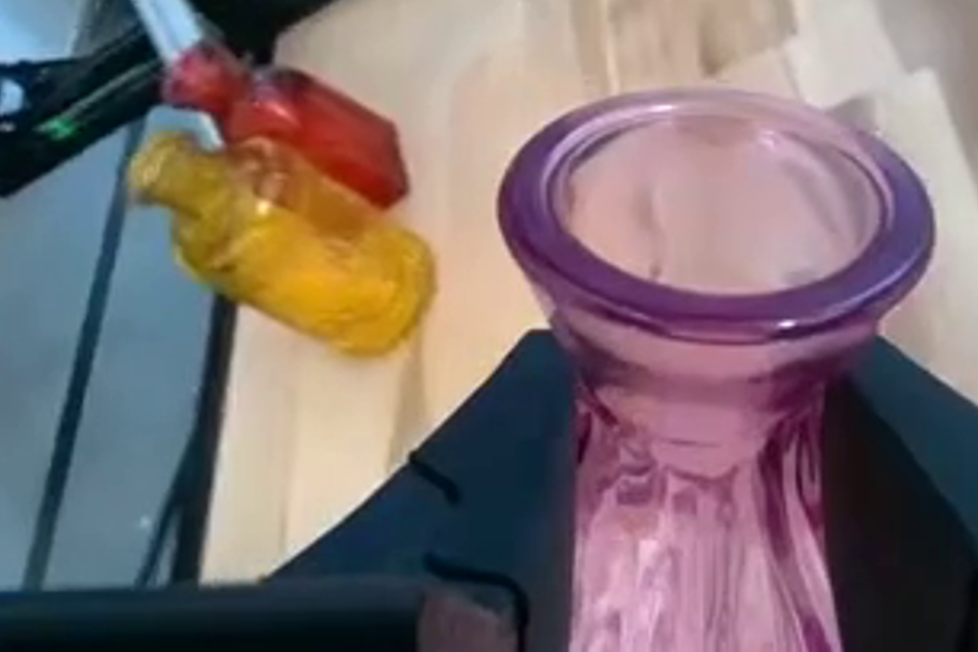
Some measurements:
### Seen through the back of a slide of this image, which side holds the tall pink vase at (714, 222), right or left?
Left

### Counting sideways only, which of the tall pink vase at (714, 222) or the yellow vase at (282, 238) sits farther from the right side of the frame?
The yellow vase

